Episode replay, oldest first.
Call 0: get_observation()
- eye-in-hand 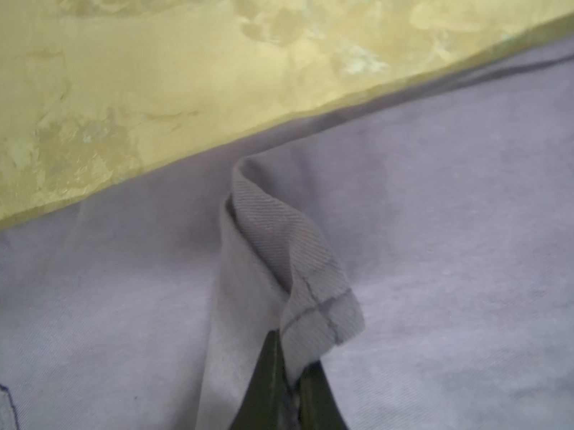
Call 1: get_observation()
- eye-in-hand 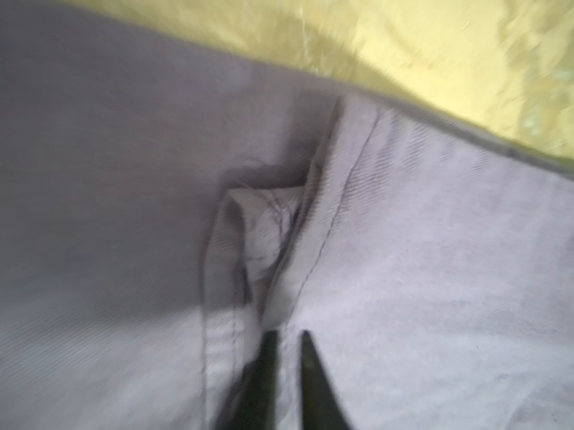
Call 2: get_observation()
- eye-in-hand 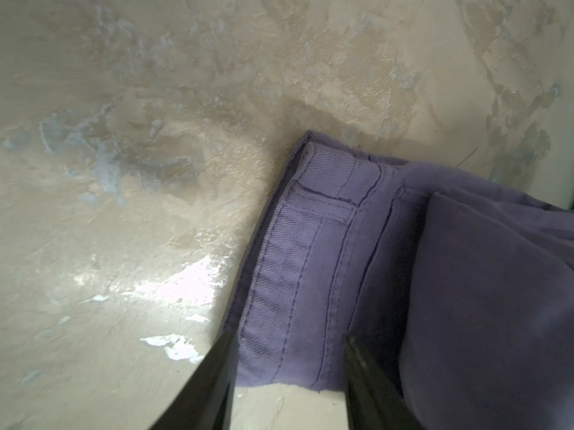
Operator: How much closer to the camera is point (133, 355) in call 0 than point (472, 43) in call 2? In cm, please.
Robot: 2.6 cm
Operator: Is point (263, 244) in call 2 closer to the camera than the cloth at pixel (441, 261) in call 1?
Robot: no
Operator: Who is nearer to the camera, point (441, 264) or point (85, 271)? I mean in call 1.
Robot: point (85, 271)
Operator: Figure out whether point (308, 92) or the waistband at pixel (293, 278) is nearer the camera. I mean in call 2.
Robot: point (308, 92)
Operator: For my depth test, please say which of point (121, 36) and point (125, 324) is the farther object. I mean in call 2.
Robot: point (125, 324)
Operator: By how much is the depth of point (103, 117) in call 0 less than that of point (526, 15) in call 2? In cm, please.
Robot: 3.8 cm
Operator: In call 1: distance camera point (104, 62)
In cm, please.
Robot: about 7.8 cm
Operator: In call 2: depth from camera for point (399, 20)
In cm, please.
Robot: about 14.9 cm
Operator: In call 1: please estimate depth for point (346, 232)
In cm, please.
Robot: about 10.8 cm
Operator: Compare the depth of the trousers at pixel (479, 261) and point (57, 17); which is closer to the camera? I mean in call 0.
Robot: the trousers at pixel (479, 261)
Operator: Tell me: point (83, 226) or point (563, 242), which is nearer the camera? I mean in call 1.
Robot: point (83, 226)
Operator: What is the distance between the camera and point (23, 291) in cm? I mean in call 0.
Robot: about 15.7 cm
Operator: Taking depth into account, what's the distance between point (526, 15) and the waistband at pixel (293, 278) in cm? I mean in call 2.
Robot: about 26.9 cm
